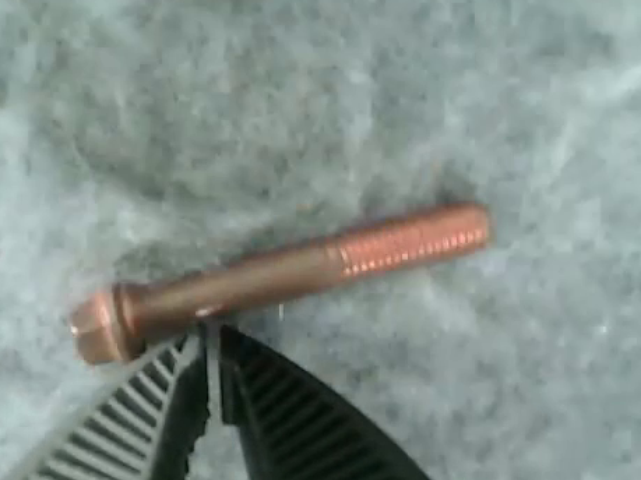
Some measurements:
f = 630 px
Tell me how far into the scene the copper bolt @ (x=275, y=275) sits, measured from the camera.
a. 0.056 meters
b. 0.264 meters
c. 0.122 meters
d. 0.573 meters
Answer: c
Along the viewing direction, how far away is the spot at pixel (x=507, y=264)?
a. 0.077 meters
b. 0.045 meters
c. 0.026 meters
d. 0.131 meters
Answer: d
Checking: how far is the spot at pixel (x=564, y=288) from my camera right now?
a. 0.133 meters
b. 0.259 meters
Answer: a
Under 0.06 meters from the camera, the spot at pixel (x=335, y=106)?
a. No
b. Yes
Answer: a
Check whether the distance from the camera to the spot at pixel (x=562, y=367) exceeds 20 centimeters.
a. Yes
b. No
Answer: b
